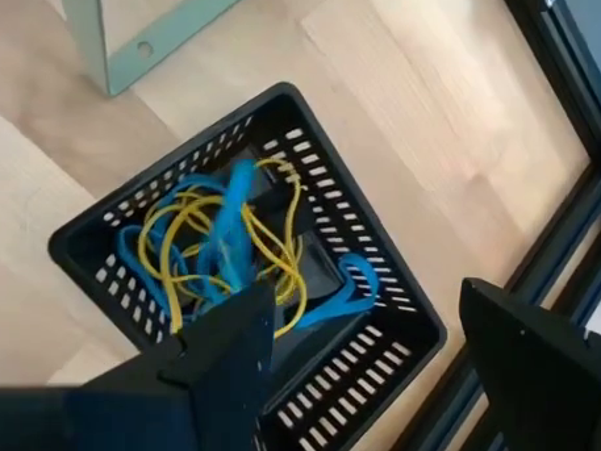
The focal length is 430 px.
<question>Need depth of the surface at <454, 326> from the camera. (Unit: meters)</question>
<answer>0.294 m</answer>
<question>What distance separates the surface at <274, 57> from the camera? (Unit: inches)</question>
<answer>9.2 in</answer>
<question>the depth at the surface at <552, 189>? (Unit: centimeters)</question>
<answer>32.7 cm</answer>
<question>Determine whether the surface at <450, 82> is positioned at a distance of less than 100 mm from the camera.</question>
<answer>nope</answer>
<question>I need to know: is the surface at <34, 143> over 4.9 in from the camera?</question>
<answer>yep</answer>
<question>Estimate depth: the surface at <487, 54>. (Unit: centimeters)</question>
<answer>29.3 cm</answer>
